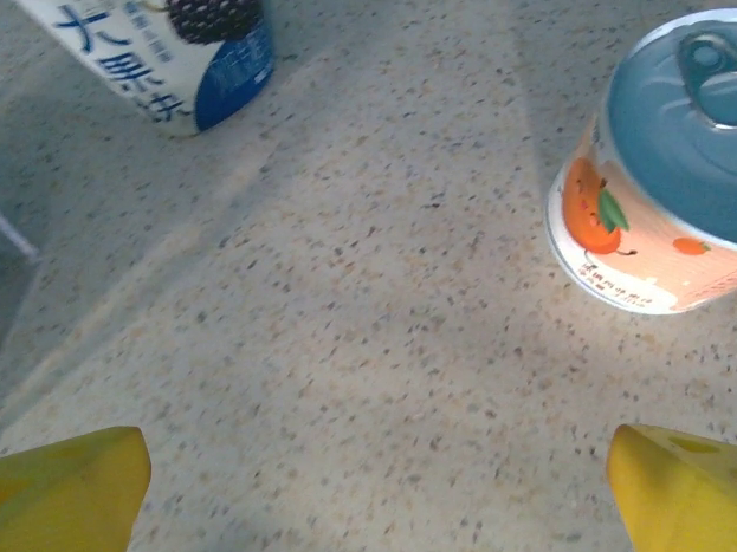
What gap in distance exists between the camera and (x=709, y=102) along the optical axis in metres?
0.12

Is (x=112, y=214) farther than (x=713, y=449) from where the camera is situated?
Yes

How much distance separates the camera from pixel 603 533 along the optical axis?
0.14m

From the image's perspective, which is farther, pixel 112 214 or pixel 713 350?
pixel 112 214

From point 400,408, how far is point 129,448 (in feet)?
0.31

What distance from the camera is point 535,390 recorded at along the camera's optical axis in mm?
161

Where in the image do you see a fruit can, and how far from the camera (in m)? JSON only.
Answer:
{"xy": [664, 192], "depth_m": 0.117}

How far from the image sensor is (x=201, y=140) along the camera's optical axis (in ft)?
0.68

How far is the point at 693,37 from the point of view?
0.415ft

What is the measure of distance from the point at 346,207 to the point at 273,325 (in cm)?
5.6

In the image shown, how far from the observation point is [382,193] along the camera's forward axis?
0.625ft

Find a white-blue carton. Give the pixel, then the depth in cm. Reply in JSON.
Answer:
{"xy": [167, 50], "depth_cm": 16.1}

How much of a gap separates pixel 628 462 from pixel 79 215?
0.22 m

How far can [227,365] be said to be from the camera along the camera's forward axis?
0.567 ft

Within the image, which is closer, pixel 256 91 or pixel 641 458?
pixel 641 458

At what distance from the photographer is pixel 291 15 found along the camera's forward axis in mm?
226

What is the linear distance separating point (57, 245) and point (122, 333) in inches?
2.08

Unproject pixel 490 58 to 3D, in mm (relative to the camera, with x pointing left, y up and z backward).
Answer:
(-55, 98, -208)

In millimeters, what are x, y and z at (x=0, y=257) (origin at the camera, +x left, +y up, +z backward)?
(157, 8, -195)
